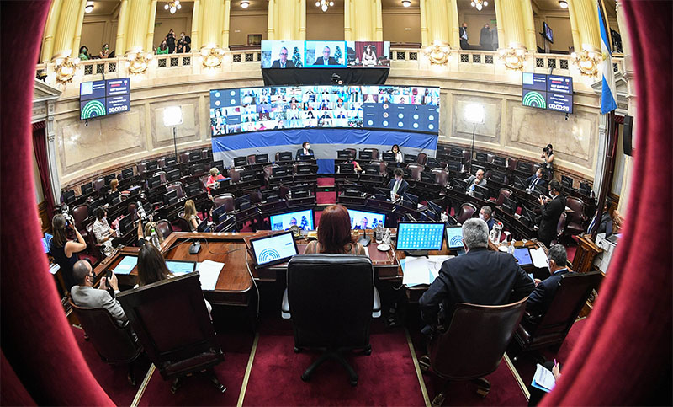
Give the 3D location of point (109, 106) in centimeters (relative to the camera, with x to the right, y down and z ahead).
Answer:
(-662, -283, 1262)

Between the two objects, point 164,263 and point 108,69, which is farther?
point 108,69

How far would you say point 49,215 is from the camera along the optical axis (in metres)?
10.3

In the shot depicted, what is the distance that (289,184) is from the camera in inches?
416

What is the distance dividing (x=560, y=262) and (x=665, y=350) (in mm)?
3962

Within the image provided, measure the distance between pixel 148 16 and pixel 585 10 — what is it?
14.0m

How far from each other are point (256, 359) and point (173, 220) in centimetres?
505

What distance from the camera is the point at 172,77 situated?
582 inches

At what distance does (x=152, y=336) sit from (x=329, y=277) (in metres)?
1.32

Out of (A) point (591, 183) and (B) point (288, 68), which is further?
(B) point (288, 68)

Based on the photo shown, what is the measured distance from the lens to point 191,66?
15.2 metres

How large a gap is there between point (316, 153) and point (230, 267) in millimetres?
11692

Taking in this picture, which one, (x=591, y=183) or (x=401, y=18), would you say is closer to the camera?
(x=591, y=183)

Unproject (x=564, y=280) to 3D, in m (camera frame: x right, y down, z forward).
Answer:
(1.80, 0.60, 3.40)

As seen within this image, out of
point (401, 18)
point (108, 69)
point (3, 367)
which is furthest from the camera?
point (401, 18)

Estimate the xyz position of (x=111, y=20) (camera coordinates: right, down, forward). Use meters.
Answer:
(-10.07, -8.17, 19.33)

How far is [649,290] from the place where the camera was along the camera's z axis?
1.25 ft

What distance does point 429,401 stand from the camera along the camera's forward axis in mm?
3283

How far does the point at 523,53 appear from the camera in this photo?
1361 cm

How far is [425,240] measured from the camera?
4.52 metres

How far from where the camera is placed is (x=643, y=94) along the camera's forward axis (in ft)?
1.35

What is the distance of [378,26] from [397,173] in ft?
32.3

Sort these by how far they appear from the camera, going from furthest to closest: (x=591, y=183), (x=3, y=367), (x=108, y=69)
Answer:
1. (x=108, y=69)
2. (x=591, y=183)
3. (x=3, y=367)
